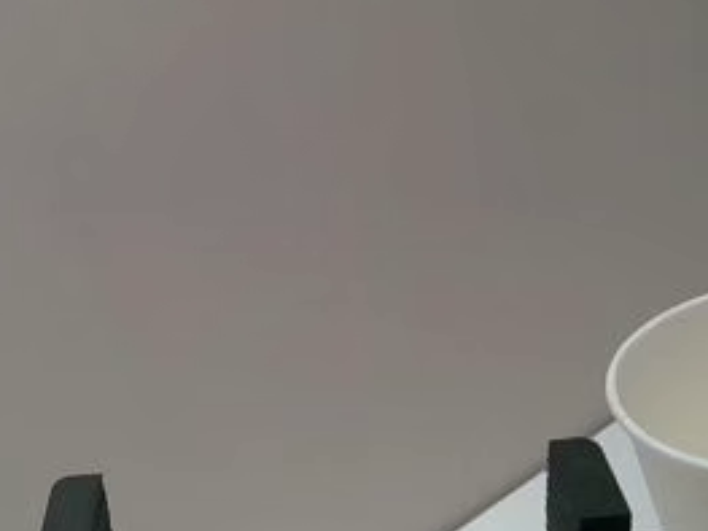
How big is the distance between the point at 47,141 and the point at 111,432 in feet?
0.316

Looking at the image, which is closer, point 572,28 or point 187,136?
point 187,136

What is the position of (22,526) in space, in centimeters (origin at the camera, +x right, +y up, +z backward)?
(-10.3, -8.0, -33.3)

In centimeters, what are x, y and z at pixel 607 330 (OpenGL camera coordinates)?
(10.5, -2.6, -45.6)

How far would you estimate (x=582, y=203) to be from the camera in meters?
0.434

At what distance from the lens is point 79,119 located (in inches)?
12.36

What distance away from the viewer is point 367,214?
0.379 metres

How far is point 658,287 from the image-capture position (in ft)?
1.534

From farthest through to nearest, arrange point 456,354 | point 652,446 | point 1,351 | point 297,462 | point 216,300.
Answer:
point 456,354 → point 297,462 → point 216,300 → point 1,351 → point 652,446

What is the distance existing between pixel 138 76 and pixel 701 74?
0.836ft

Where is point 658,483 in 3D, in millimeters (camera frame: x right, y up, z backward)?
(74, -52, -270)

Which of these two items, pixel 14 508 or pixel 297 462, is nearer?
pixel 14 508

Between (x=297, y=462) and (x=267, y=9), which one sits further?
(x=297, y=462)

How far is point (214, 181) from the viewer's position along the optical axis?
1.126 feet

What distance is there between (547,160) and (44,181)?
0.656 feet

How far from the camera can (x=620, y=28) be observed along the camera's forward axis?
425 millimetres

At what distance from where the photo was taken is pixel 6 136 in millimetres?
303

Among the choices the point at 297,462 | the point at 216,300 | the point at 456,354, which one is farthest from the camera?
the point at 456,354

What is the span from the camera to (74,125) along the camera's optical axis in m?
0.313

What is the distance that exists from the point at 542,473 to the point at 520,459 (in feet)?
0.045

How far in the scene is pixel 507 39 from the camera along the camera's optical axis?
0.396 meters

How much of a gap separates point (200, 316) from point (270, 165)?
0.180 feet

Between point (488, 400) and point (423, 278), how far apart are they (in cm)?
6.2
